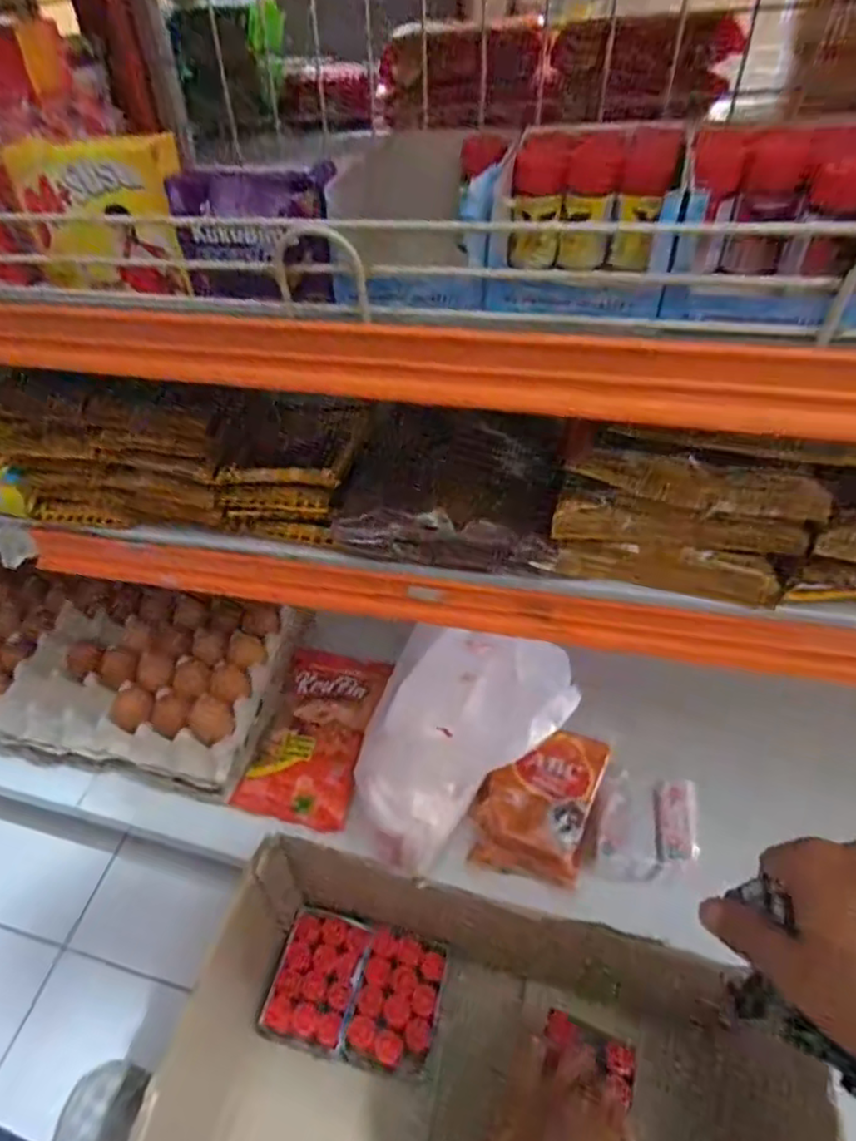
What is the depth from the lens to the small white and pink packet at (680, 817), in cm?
60.0
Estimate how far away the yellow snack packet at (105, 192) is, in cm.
35.2
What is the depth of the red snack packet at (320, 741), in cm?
72.2
